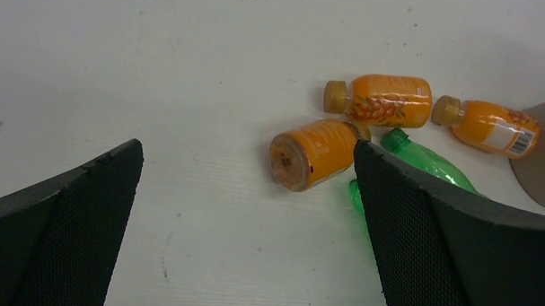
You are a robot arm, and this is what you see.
If the gripper slid straight sideways into the orange bottle at (314, 152), which side of the orange bottle at (314, 152), as the camera sees it, would take the hit, left or right?
left

If someone named the wrong side of the orange bottle at (314, 152) for the green bottle at (416, 155) from the camera's view, which side would the error say: right or left?
left

